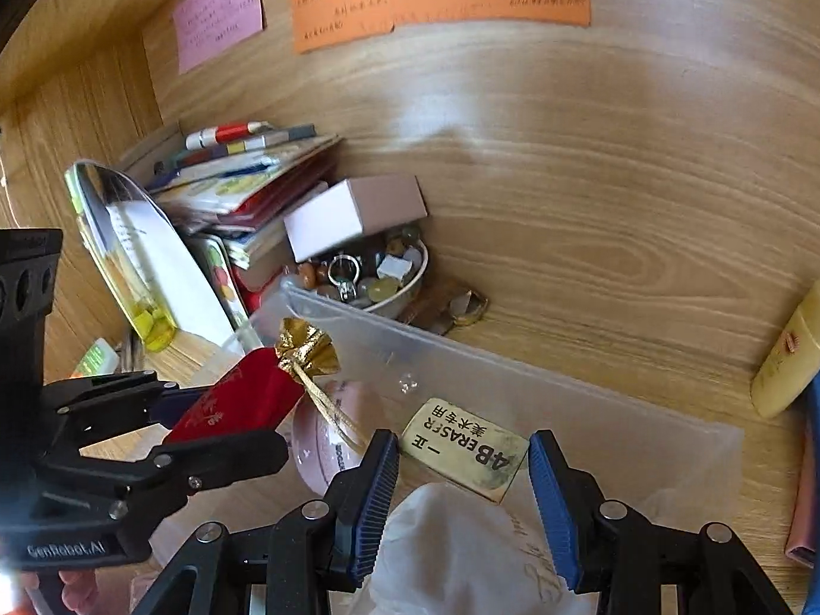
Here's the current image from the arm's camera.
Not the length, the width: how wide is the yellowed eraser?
2.3 cm
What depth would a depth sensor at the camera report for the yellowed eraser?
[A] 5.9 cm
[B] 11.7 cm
[B] 11.7 cm
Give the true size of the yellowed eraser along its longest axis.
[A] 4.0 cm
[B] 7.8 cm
[A] 4.0 cm
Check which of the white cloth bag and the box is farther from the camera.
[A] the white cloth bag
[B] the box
[B] the box
